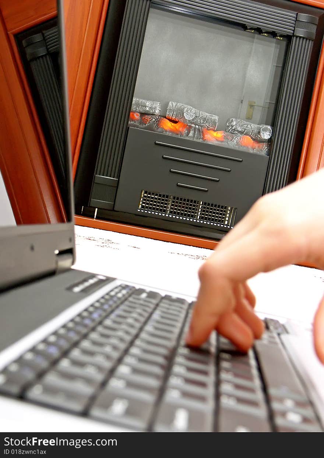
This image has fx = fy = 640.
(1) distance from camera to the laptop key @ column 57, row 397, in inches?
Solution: approximately 6.2 inches
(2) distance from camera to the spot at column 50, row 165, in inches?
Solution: approximately 8.5 inches
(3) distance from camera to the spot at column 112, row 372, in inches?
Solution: approximately 6.4 inches
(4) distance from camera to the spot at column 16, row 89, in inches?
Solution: approximately 7.9 inches
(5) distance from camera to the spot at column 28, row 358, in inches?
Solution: approximately 6.4 inches
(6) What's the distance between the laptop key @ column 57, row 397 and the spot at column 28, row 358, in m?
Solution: approximately 0.013 meters
